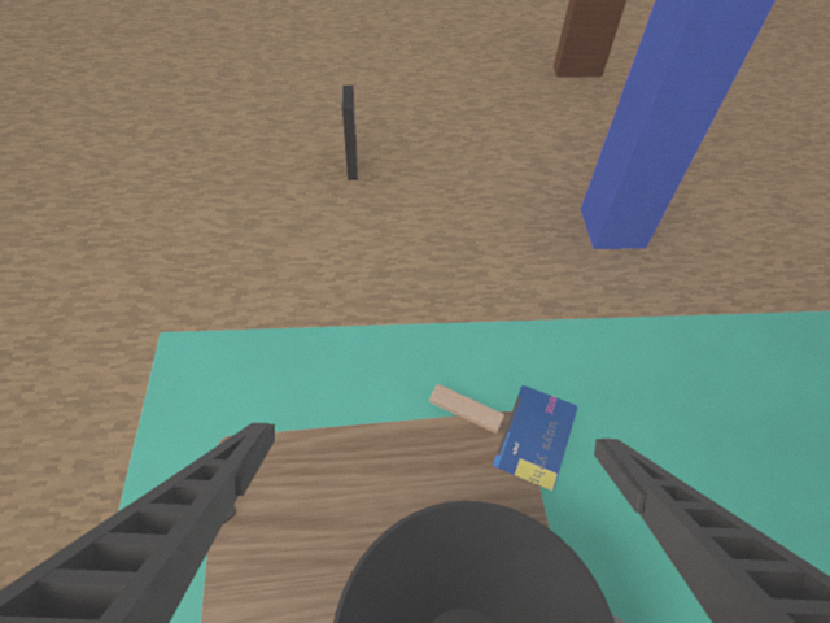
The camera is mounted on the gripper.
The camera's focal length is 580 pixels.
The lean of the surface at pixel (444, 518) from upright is 33 deg.
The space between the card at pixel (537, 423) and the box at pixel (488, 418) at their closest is 0.005 m.
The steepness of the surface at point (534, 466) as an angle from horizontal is 0 deg.
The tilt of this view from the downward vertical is 36 deg.
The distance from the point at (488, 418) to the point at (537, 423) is 0.046 m.
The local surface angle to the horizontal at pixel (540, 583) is 53 deg.
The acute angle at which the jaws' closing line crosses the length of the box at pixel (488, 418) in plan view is 25 deg.
